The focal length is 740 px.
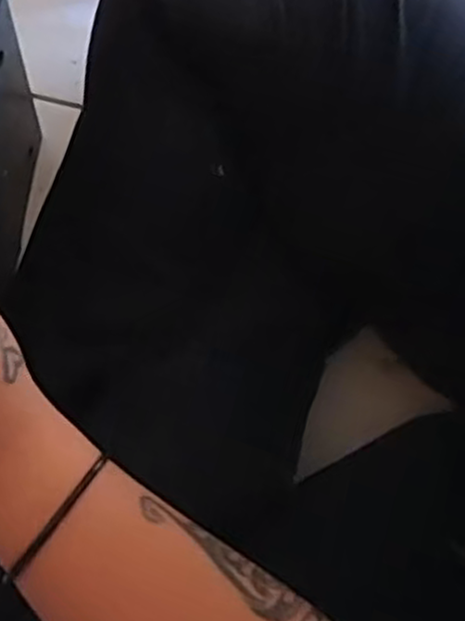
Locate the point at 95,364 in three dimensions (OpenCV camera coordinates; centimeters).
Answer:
(-8.3, 3.2, 45.0)

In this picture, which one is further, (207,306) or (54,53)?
(54,53)

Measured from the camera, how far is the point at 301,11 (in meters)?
0.382

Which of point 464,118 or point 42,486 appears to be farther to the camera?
point 464,118

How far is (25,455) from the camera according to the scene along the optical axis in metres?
0.281

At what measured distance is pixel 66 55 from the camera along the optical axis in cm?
56.4

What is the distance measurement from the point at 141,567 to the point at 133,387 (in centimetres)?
18.2

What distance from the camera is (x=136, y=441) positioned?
44.8cm

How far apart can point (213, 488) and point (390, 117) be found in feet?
0.761

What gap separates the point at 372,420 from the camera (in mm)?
491

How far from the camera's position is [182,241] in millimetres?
449

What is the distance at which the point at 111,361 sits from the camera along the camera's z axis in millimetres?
452

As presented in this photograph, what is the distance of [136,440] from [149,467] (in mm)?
17

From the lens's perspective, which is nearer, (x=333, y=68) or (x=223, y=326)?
(x=333, y=68)

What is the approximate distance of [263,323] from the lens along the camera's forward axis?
1.509ft

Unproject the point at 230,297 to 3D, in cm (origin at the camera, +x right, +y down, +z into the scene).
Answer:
(-0.3, -0.9, 45.8)

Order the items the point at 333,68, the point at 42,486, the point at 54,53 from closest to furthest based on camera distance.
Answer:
the point at 42,486 → the point at 333,68 → the point at 54,53

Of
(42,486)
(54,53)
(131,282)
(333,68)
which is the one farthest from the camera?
(54,53)

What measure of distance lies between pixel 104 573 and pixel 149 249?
216 mm

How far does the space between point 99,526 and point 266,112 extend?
245mm

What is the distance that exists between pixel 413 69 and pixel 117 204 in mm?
182

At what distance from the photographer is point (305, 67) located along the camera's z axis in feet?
1.319

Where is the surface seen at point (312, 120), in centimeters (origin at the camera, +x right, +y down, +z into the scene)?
(4.5, -10.8, 41.9)
